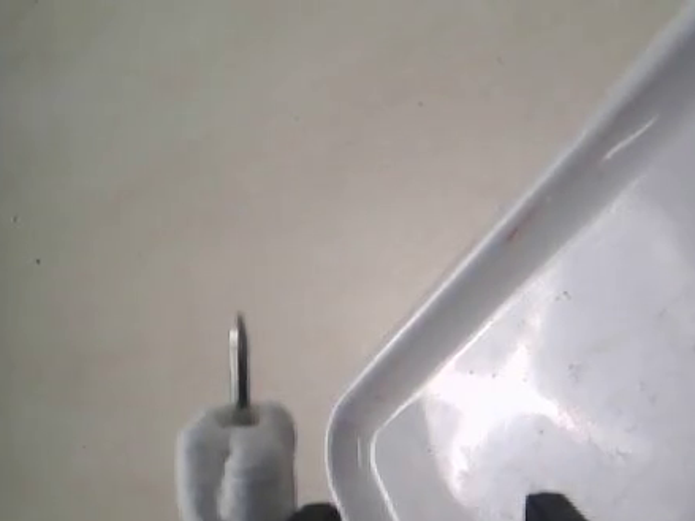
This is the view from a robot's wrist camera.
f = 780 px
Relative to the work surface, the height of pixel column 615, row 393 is 0.0in.
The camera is 7.5in above the work surface.
